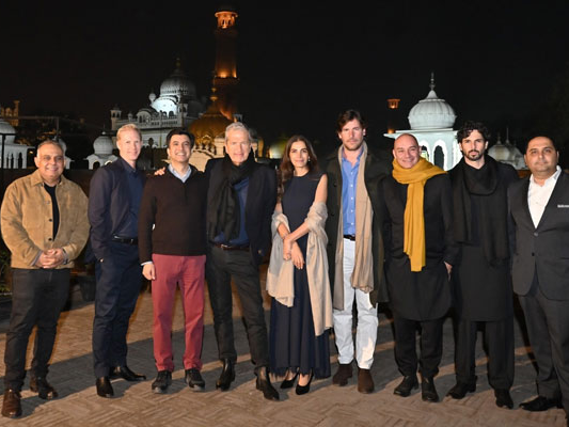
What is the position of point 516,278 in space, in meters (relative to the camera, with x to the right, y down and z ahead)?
(1.83, 0.51, 4.28)

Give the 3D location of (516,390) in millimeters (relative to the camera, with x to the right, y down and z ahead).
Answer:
(2052, 1569, 4810)

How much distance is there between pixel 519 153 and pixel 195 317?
37956mm

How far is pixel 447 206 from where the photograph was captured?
441cm

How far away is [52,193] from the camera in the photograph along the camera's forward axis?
4285mm

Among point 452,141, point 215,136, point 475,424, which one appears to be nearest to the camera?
point 475,424

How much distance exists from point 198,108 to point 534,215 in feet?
243

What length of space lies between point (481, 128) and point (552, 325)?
1621 mm

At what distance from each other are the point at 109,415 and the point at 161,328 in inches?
32.0

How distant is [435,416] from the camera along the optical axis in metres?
4.13

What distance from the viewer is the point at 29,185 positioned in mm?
4194

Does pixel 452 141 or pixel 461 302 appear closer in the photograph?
pixel 461 302

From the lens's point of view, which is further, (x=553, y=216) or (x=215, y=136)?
(x=215, y=136)

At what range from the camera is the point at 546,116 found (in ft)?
104

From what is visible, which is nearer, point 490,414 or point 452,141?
point 490,414

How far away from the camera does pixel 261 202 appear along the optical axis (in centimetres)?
446

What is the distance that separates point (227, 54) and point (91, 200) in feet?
193

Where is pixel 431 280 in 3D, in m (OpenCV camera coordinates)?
(1.22, 0.55, 4.46)

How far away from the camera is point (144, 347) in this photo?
5.80m

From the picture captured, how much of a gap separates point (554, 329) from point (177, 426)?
2913 mm

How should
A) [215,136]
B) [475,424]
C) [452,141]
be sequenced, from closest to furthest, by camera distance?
[475,424]
[452,141]
[215,136]

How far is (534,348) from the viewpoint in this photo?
14.3 ft

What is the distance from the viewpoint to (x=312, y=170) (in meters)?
4.59
